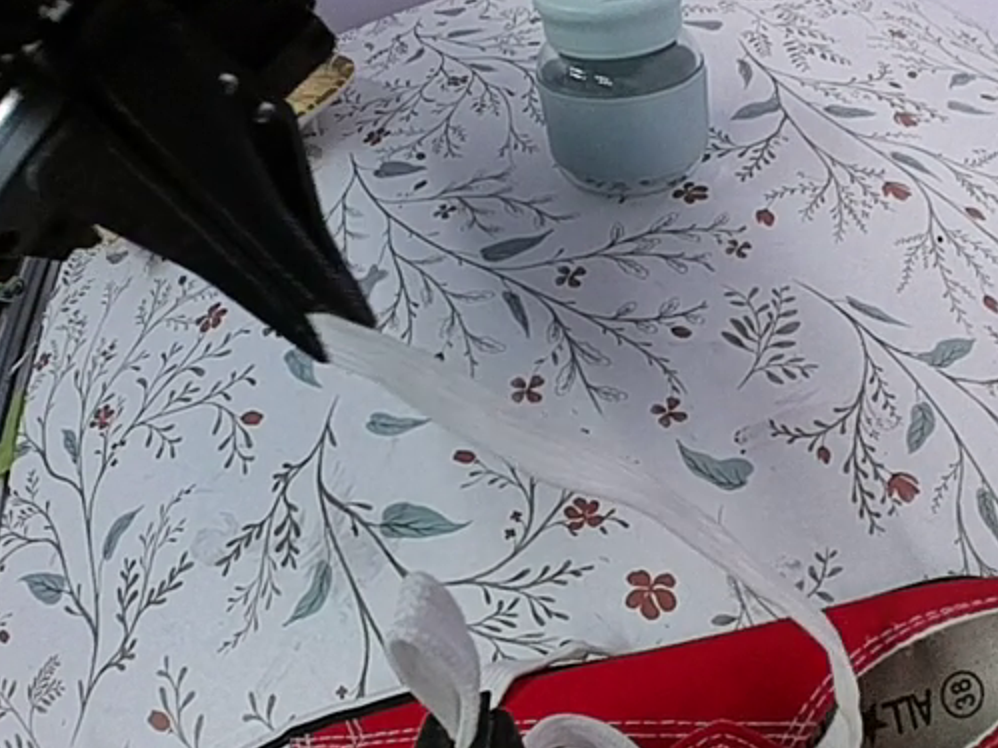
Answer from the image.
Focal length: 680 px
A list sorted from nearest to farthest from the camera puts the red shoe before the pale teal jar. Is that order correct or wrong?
correct

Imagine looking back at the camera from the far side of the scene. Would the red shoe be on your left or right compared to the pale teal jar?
left

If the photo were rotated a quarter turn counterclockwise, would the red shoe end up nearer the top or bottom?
top

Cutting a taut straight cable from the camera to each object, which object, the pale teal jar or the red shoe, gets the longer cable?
the pale teal jar

